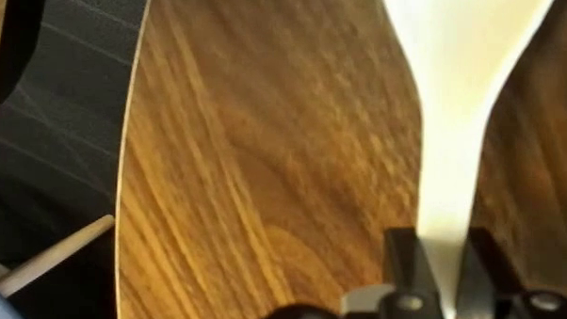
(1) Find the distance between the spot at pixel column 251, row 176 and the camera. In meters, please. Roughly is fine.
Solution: Approximately 0.21 meters.
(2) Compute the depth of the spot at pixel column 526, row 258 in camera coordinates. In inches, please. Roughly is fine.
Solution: Approximately 7 inches.
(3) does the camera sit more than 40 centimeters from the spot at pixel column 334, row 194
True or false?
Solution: False.
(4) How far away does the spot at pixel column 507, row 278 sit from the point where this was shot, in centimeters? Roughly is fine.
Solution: Approximately 14 centimeters.
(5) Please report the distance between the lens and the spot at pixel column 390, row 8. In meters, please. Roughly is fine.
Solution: Approximately 0.16 meters.
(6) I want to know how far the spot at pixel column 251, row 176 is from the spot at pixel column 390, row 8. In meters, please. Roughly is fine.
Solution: Approximately 0.07 meters.
